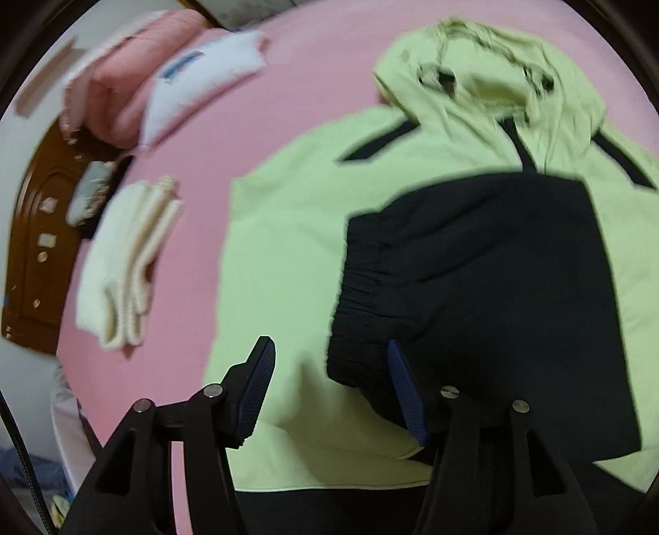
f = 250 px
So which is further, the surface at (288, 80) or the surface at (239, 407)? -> The surface at (288, 80).
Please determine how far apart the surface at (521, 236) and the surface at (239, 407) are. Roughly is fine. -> 172 mm.
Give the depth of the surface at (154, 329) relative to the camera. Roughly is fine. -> 251 mm.
